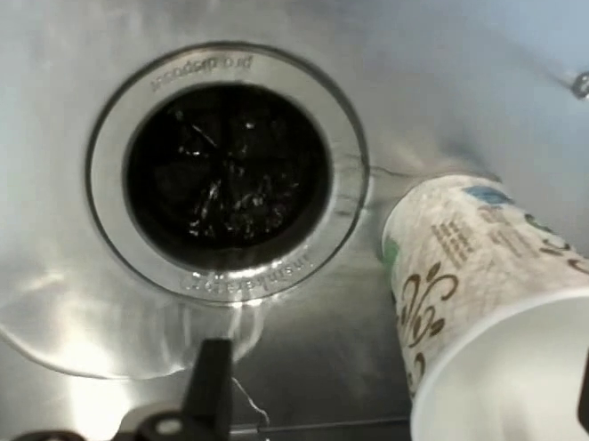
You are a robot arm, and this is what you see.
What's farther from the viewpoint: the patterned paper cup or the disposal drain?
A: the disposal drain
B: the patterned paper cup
A
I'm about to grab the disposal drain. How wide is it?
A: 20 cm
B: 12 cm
B
